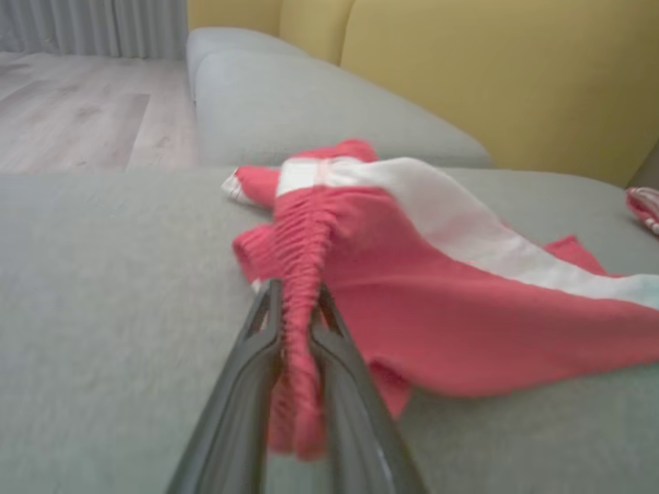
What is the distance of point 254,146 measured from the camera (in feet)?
1.796

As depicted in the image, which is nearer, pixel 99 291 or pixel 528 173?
pixel 99 291

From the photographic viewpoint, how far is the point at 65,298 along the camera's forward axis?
0.166m

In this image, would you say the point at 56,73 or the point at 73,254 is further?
the point at 56,73

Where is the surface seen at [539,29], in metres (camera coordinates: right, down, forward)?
(0.400, -0.416, 0.683)

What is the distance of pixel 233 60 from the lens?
3.565ft

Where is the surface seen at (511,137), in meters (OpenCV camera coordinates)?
(0.376, -0.227, 0.743)

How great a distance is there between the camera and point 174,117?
5.397ft

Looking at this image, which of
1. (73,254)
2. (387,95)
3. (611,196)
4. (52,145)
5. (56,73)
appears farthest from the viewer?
(56,73)

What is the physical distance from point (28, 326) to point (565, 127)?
2.705ft

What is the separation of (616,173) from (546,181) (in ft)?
1.321

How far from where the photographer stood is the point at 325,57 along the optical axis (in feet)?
5.321

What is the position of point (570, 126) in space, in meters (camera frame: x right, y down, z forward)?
(0.442, -0.222, 0.663)

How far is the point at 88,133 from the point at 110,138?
0.408 feet

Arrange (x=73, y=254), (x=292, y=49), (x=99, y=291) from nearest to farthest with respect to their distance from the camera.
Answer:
(x=99, y=291) < (x=73, y=254) < (x=292, y=49)

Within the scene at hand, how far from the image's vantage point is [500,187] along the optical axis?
0.425 meters

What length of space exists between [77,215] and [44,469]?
185mm

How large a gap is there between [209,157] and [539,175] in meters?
0.555

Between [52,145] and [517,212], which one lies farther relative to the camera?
[52,145]

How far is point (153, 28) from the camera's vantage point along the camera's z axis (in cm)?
281.7

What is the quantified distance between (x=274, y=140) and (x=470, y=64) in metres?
0.569

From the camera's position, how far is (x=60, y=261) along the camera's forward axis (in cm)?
18.8

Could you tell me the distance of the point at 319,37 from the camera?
1.686 m
